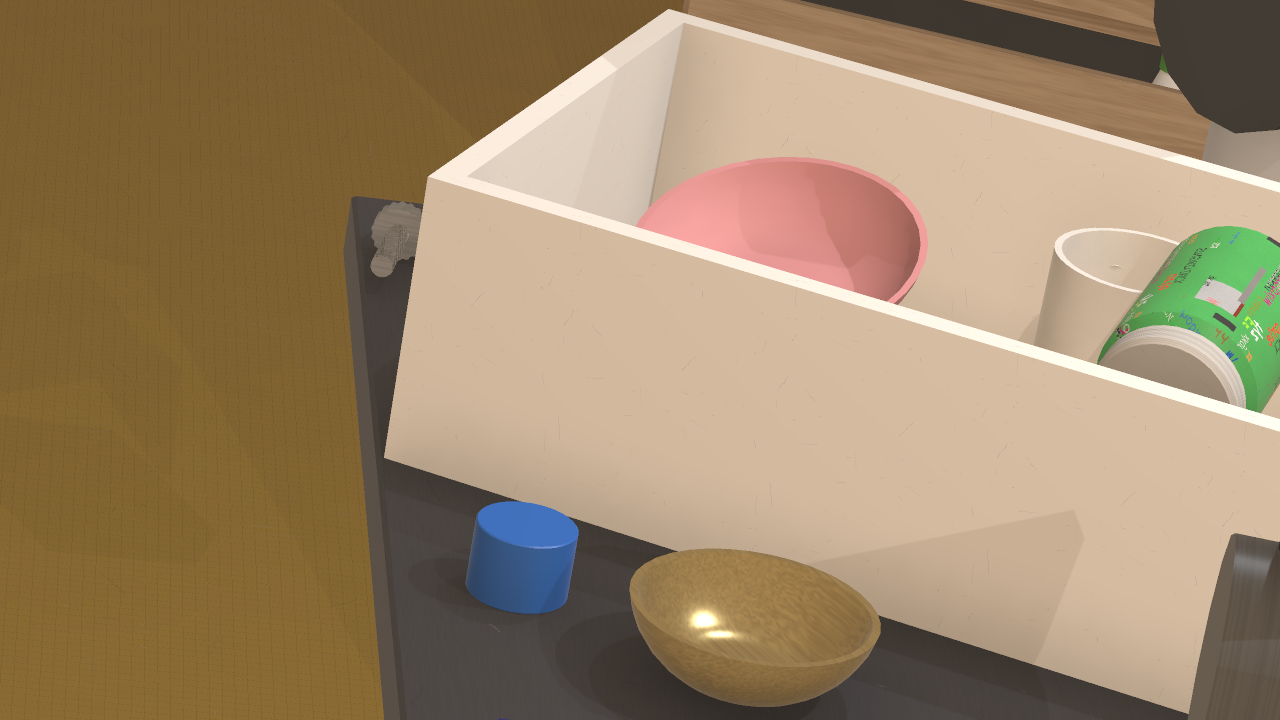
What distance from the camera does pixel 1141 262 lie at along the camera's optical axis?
1.939 m

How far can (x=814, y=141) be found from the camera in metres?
2.026

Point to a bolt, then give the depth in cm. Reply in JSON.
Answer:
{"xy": [394, 236], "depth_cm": 203.1}

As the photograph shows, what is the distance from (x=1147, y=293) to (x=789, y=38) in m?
1.981

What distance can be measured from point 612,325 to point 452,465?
0.310 feet

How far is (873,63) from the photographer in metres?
3.766

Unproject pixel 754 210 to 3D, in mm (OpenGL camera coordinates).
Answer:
(46, 60, -1908)

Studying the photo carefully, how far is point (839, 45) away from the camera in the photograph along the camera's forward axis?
148.35 inches

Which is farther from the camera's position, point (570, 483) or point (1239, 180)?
point (1239, 180)

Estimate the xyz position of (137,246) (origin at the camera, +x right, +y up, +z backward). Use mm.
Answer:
(-415, 94, -3913)

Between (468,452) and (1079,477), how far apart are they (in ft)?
0.813

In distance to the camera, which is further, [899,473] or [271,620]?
[271,620]

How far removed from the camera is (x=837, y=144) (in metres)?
2.023

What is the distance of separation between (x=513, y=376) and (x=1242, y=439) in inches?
11.36

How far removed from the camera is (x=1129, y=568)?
5.775 ft

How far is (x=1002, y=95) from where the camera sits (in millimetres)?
3750

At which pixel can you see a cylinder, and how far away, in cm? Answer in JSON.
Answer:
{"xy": [521, 557], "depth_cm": 174.6}

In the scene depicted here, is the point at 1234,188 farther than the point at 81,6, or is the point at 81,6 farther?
the point at 81,6

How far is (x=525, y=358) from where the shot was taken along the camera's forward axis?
1.825 m
